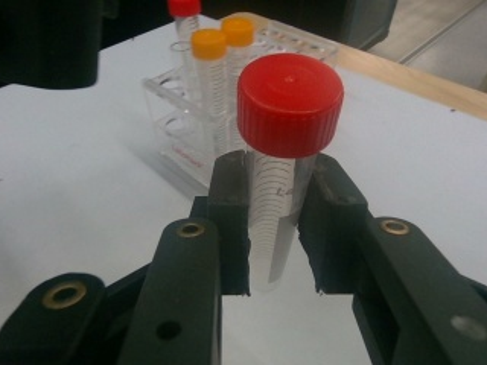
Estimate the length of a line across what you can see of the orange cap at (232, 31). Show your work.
True size ~ 1.9 cm
Endpoints: (222, 31), (253, 31)
Size in pixels = 253 - 222 = 31 px
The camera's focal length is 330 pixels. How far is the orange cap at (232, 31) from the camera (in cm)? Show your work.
Depth = focal length * true size / size in pixels = 330 * 1.9 / 31 = 20.2 cm
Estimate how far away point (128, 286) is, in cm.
6.6
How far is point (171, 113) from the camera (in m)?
0.270
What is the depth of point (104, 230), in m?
0.245
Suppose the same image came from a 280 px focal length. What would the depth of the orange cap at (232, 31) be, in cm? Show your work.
Depth = focal length * true size / size in pixels = 280 * 1.9 / 31 = 17.2 cm
